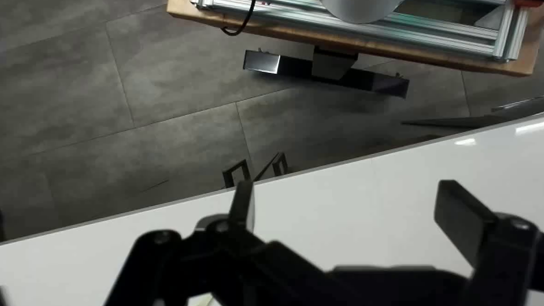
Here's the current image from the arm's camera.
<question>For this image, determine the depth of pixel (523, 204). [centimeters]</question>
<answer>53.5 centimetres</answer>
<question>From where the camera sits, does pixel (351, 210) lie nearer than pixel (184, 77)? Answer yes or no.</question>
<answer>yes</answer>
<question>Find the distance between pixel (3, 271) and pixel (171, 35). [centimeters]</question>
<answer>106.5 centimetres</answer>
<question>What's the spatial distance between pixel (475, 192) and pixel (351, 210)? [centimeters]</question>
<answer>20.3 centimetres</answer>
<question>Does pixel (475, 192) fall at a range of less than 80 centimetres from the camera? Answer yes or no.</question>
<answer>yes</answer>
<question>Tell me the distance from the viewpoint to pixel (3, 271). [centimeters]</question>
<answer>66.8 centimetres</answer>
